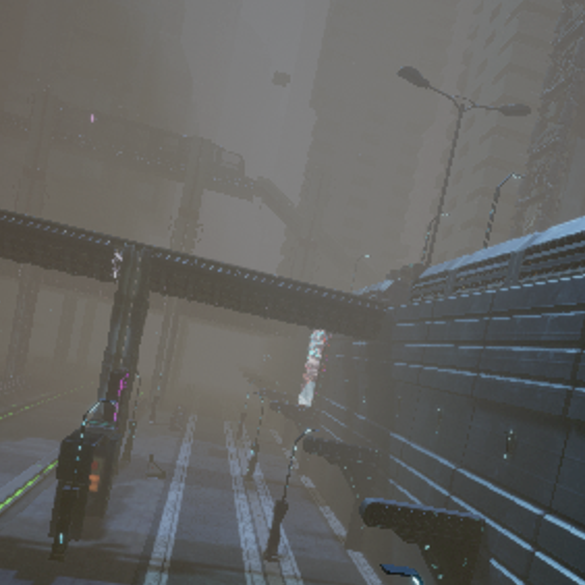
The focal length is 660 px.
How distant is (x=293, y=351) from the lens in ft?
232

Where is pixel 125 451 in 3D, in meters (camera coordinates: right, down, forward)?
(-10.03, 9.88, 40.37)

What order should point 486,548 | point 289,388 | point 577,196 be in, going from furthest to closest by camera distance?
1. point 289,388
2. point 577,196
3. point 486,548

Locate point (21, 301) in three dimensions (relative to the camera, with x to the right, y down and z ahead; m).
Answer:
(-25.60, 1.65, 67.62)

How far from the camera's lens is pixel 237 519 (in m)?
31.4

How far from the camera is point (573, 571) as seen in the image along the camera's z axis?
44.2 ft

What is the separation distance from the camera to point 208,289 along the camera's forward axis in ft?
113

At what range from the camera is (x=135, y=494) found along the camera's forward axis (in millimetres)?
32726

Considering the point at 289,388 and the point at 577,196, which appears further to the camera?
the point at 289,388

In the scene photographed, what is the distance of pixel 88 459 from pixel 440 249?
58473 millimetres

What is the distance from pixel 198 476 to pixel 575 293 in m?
29.1

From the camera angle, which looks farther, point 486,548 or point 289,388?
point 289,388

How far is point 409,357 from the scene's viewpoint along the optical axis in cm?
2914

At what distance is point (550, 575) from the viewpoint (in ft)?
45.7

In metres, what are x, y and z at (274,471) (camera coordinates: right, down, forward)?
(-1.19, 13.03, 46.37)

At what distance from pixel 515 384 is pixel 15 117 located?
7516 cm

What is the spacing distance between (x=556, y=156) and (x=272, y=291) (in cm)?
2672

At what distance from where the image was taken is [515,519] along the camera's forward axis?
16.2m

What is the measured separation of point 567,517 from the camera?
1467cm

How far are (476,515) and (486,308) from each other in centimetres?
712

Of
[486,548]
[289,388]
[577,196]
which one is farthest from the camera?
[289,388]

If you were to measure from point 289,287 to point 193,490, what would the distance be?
1233cm

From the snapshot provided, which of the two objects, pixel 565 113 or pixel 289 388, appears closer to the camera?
pixel 565 113
